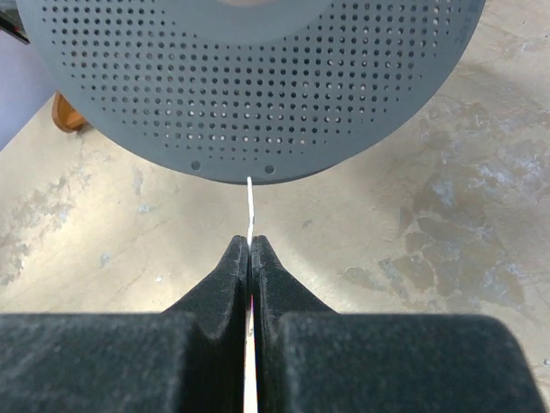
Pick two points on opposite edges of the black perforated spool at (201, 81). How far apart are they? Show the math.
Actual span ≈ 15.6 cm
Opposite edges: (57, 81), (443, 81)
Span in pixels = 443 − 57 = 386 px
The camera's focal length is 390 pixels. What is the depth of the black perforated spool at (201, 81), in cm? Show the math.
Depth = focal length × actual span ÷ span in pixels = 390 × 15.6 ÷ 386 = 15.8 cm
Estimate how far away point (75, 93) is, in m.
0.16
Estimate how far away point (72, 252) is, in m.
0.46
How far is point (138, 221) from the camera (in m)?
0.43
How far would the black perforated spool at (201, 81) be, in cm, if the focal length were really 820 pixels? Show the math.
Depth = focal length × actual span ÷ span in pixels = 820 × 15.6 ÷ 386 = 33.1 cm
